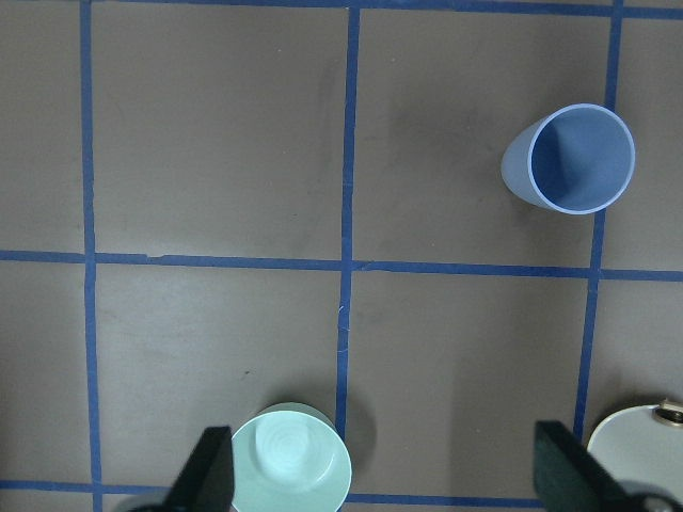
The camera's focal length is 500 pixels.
camera range to pixel 401,281 ... 0.474 metres
depth to pixel 640,25 ... 0.443 metres
est. distance pixel 640,25 to pixel 348,296 ... 0.362 metres
pixel 658,405 distance from lens ... 0.474 metres
estimated depth of pixel 444,322 ... 0.479 metres
lens-to-pixel 58,22 distance ... 0.445 metres
